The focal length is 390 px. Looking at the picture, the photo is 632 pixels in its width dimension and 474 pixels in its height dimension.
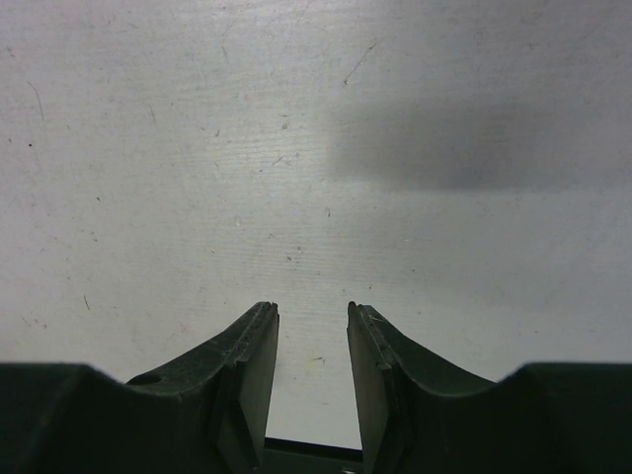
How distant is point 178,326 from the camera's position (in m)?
0.287

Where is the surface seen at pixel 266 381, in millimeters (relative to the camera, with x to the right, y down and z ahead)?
(-15, 47, 125)

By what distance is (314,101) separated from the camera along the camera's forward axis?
0.184 metres

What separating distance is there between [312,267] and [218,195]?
0.069 meters

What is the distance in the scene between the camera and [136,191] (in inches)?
9.08

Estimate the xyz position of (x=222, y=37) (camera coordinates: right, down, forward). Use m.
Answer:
(-0.042, -0.091, 0.177)

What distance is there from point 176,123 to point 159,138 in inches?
0.57

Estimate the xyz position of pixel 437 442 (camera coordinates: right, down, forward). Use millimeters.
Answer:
(17, 28, 53)

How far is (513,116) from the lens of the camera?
171 mm

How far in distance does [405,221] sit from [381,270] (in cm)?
3.5

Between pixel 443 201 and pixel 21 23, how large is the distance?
0.229m

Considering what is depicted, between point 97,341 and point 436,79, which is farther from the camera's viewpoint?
point 97,341

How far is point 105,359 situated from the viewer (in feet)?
1.076

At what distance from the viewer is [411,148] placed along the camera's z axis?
187 mm

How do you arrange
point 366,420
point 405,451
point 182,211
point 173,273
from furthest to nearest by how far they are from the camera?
point 173,273 > point 182,211 > point 366,420 > point 405,451

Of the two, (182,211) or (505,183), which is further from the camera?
(182,211)

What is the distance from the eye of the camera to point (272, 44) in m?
0.175

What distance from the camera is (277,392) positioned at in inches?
12.02

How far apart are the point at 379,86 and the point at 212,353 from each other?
0.139 metres

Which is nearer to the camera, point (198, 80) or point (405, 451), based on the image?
point (405, 451)

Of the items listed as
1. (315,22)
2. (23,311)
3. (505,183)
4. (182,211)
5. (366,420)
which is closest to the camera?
(366,420)

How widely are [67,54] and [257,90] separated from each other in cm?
10.0

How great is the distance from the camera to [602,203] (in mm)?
183
